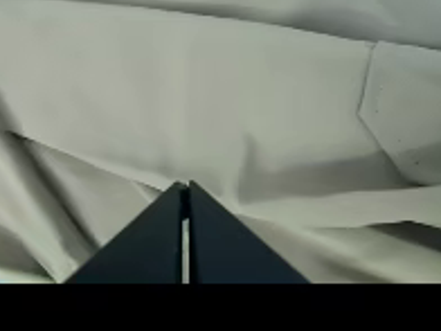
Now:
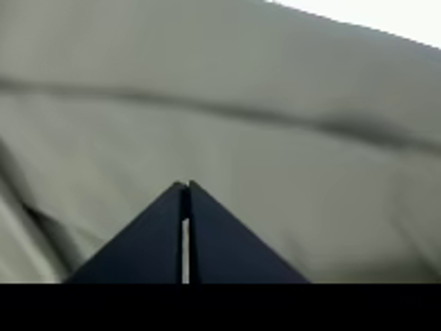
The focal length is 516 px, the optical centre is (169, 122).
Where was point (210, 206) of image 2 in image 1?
on the gripper
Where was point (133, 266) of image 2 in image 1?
on the gripper
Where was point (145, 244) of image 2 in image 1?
on the gripper
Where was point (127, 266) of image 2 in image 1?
on the gripper
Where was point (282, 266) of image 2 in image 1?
on the gripper
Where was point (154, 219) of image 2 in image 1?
on the gripper
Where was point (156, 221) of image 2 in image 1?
on the gripper
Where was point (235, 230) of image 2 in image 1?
on the gripper
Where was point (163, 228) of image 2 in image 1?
on the gripper
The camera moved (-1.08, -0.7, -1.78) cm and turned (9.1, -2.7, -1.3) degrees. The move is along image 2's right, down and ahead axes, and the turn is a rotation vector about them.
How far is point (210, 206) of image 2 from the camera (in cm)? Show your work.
Match in image 1: it moves with the camera, so can't triangulate
Estimated depth ≈ 17.2 cm
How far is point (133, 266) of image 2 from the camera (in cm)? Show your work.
Match in image 1: it moves with the camera, so can't triangulate
Estimated depth ≈ 13.0 cm
